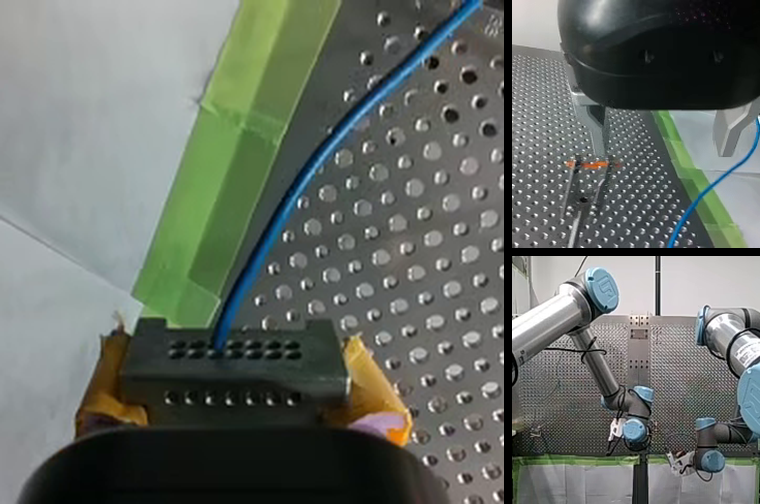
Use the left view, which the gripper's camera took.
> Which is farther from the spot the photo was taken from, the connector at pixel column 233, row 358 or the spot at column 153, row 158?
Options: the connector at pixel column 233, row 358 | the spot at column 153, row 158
the spot at column 153, row 158
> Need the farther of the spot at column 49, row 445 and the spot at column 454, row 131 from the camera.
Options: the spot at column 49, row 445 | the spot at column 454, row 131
the spot at column 49, row 445
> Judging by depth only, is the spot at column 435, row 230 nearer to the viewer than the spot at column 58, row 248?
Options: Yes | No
Yes
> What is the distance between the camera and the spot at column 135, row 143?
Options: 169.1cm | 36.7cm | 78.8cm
36.7cm
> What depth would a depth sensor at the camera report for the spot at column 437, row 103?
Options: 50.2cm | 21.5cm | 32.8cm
32.8cm
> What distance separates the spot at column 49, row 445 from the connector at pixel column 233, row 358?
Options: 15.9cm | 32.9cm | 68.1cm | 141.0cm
32.9cm
